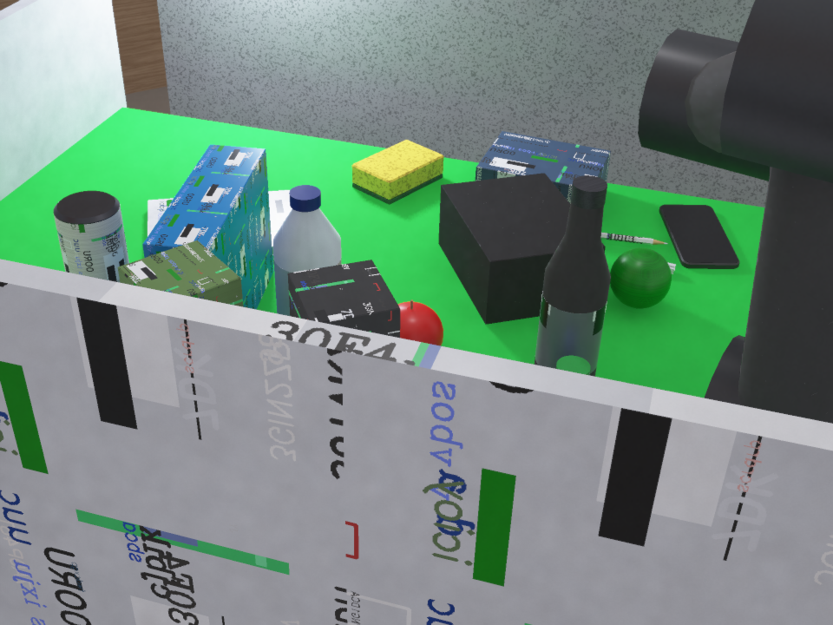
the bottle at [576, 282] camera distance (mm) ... 923
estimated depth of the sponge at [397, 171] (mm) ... 1330
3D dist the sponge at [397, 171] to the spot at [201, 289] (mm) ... 571
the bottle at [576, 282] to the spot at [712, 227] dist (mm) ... 432
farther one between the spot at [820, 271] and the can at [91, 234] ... can at [91, 234]
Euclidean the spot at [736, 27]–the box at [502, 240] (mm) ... 544
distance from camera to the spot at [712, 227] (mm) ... 1283
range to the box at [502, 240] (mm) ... 1105
